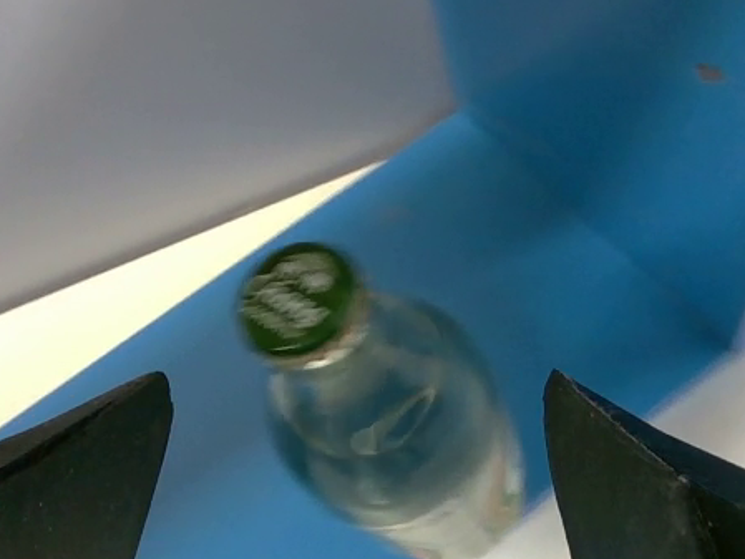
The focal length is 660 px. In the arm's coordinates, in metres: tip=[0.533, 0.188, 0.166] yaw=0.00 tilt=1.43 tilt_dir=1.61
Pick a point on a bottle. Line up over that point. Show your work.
Bottle: pixel (390, 423)
Where the gripper would land: (353, 392)
Offset right in the image ≈ 0.005 m
Offset up in the image ≈ -0.002 m
Image right, in the arm's axes = (cos(yaw), sin(yaw)) = (cos(0.00), sin(0.00)) = (1.000, 0.000)
Image up, in the arm's axes = (-sin(yaw), cos(yaw)) = (0.000, 1.000)
Move = offset right * image right + offset up * image up = 0.005 * (1.000, 0.000) + (-0.002) * (0.000, 1.000) = (0.005, -0.002) m
Goal = tip + move = (0.533, 0.188) + (0.005, -0.002) = (0.538, 0.186) m
Distance to move = sqrt(0.005^2 + (-0.002)^2) = 0.005 m
Already lined up (within 0.02 m)? 0.005 < 0.02, so yes
